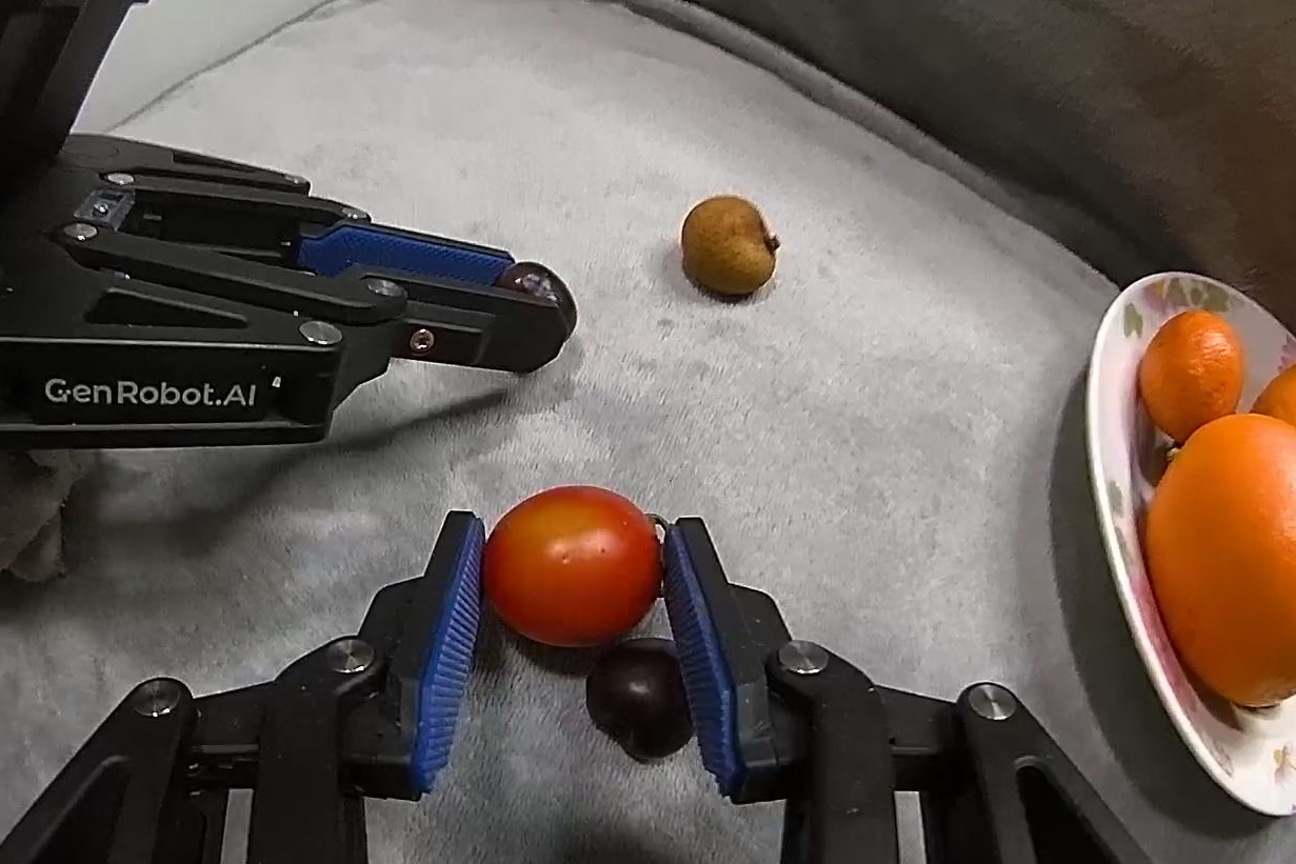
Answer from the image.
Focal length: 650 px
Q: Does the tan fruit @ (729, 248) stretch wider than 0.014 m? (Y/N)
A: Y
Q: Give me the depth of the tan fruit @ (729, 248).
A: around 0.174 m
